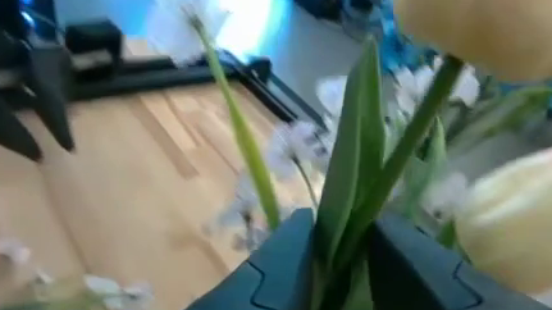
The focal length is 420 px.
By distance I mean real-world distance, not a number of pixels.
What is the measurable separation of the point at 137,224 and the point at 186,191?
0.250ft

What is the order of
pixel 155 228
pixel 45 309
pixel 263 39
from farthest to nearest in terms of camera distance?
pixel 263 39
pixel 155 228
pixel 45 309

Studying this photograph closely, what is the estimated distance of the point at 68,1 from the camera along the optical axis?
2.79 metres

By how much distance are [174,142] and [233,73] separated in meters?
0.22

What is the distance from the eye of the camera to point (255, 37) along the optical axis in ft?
9.89

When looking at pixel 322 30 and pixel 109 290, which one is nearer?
pixel 109 290

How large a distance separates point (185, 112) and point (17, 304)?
0.35 metres

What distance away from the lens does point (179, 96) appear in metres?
0.68

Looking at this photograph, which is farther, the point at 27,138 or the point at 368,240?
the point at 27,138

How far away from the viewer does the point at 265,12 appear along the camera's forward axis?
3.44 meters

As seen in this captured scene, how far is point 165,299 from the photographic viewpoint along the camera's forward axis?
406 millimetres

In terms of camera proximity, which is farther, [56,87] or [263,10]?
[263,10]

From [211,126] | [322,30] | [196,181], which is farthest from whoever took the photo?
[322,30]

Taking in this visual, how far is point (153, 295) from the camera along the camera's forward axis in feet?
1.33

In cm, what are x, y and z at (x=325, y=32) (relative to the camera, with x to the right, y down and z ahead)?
(41.3, -100.0, 339.5)

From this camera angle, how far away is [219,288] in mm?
65

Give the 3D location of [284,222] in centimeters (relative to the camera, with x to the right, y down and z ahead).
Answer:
(0.2, 1.5, 9.5)

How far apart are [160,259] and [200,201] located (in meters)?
0.10

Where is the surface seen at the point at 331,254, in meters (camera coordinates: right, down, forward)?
(0.013, 0.024, 0.099)

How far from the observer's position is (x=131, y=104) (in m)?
0.64

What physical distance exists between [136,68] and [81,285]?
1.284 feet

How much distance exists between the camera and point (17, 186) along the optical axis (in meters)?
0.47

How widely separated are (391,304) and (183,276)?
377 millimetres
